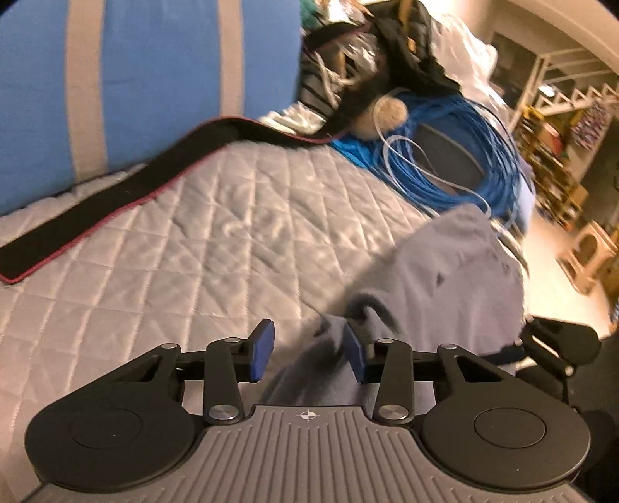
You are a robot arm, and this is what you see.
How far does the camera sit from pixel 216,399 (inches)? Its depth is about 2.5 inches.
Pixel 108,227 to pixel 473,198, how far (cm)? Around 55.0 centimetres, point to point.
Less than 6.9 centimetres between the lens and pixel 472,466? yes
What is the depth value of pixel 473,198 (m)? Roughly 0.448 metres.
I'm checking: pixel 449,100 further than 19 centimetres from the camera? yes
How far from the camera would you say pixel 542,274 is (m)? 1.494 metres or so.
